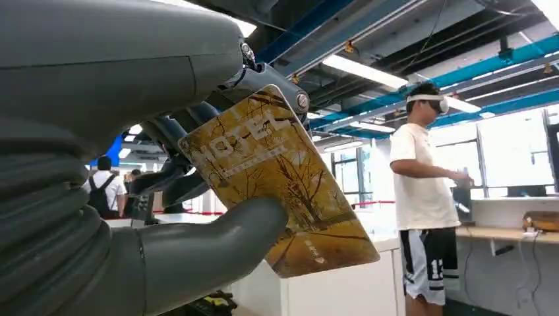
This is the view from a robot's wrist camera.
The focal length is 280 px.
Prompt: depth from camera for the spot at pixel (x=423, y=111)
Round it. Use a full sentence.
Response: Judging by eye, the spot at pixel (x=423, y=111) is 1.6 m from the camera.

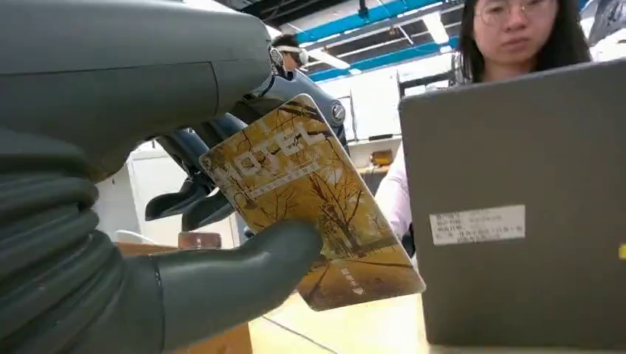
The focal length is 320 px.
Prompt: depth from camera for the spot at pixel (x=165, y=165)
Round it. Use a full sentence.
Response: Judging by eye, the spot at pixel (x=165, y=165) is 0.5 m from the camera.

